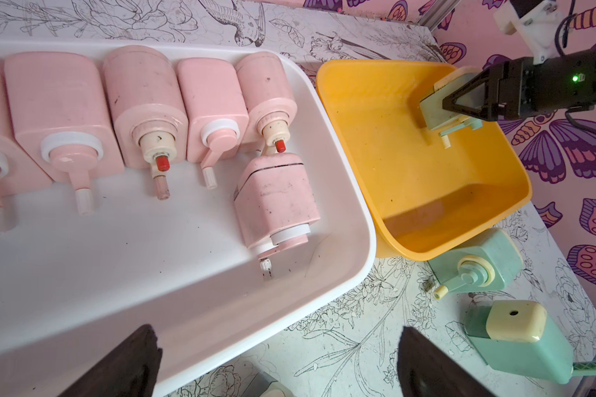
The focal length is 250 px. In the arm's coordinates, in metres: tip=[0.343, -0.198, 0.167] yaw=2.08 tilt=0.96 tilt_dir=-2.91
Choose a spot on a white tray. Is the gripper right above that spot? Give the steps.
White tray: pixel (129, 258)
Spot straight below the gripper: (230, 332)
Gap right in the image: about -0.082 m
Gap up in the image: about 0.054 m
Image right, in the arm's axes = (cos(yaw), sin(yaw)) = (cos(2.08), sin(2.08)) = (-0.487, 0.873)
Image up, in the arm's axes = (-sin(yaw), cos(yaw)) = (-0.873, -0.487)
Move = gap right * image right + gap up * image up = -0.082 * (-0.487, 0.873) + 0.054 * (-0.873, -0.487) = (-0.007, -0.098) m
Target = tip + move = (0.343, -0.198) + (-0.007, -0.098) = (0.336, -0.296) m
Length of the move = sqrt((-0.007)^2 + (-0.098)^2) = 0.098 m
Lined up (within 0.02 m)? 0.098 >= 0.02, so no
